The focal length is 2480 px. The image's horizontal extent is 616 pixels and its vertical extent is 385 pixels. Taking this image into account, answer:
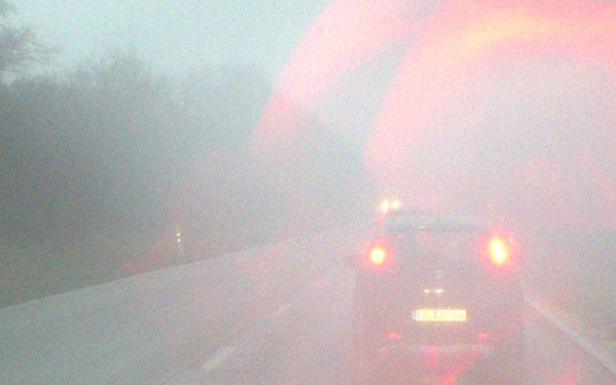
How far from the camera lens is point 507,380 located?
22.9 metres

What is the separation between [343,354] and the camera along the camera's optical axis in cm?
2298

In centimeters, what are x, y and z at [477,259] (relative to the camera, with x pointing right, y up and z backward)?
(157, -61, -2297)

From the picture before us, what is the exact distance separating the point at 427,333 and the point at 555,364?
1.21 metres

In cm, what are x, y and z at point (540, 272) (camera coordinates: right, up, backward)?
(214, -74, -2282)

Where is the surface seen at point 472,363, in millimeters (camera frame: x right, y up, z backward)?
(1522, -1567, -22878)

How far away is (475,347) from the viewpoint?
22.9 metres

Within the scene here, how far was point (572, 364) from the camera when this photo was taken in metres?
22.8

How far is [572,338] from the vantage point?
22780mm

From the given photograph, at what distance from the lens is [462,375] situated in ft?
75.3

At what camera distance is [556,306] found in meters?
22.9

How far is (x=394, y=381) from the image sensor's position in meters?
23.0

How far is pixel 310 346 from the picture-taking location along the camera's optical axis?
2314 centimetres

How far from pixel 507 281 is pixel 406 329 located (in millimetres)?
1046

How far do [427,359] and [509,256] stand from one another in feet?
3.98

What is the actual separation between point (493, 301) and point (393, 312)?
944 millimetres

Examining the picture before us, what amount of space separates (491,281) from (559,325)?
767 mm

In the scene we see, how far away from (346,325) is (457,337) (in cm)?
107
